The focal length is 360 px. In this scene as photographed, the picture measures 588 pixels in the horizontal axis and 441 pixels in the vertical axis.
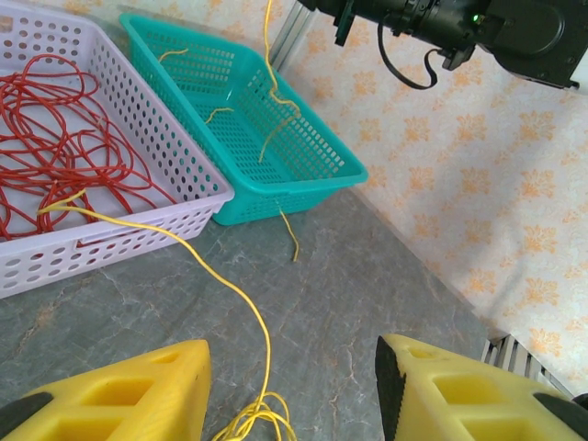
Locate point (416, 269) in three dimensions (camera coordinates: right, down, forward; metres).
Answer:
(0.228, 0.087, 0.647)

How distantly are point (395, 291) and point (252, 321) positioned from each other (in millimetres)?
271

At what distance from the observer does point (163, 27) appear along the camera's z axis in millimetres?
530

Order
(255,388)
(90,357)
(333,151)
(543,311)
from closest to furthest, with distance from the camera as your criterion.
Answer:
1. (90,357)
2. (255,388)
3. (333,151)
4. (543,311)

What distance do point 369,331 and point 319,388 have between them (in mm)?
126

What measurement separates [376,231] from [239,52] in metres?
0.407

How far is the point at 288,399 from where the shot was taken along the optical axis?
13.70 inches

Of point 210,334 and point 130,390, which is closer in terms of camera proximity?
point 130,390

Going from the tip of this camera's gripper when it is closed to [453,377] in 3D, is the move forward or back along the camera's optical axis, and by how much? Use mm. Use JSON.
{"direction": "back", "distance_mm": 23}

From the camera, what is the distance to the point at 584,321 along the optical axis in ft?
1.930

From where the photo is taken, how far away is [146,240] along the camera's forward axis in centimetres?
34.8

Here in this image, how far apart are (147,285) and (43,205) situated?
11.8 cm

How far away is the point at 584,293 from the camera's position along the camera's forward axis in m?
0.580

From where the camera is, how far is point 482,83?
1.968 feet

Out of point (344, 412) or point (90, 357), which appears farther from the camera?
point (344, 412)

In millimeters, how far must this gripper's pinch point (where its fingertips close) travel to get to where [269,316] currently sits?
320

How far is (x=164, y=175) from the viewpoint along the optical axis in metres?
0.444

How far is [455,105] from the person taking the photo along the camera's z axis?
24.86 inches

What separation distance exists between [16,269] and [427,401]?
0.296 meters

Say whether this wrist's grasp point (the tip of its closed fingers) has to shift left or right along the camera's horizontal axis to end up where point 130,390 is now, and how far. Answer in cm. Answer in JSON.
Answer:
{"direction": "left", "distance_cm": 3.4}

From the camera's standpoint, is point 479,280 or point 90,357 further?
point 479,280

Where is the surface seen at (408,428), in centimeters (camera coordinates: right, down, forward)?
(2.3, 4.1, 7.0)

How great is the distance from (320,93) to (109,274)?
0.599m

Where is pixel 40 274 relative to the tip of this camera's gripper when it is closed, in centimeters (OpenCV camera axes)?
(-19.6, 0.7, 18.7)

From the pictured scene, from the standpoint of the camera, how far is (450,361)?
0.244 ft

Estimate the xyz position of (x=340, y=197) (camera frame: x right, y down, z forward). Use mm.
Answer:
(95, -46, 680)

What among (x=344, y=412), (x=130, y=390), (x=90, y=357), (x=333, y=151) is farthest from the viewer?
(x=333, y=151)
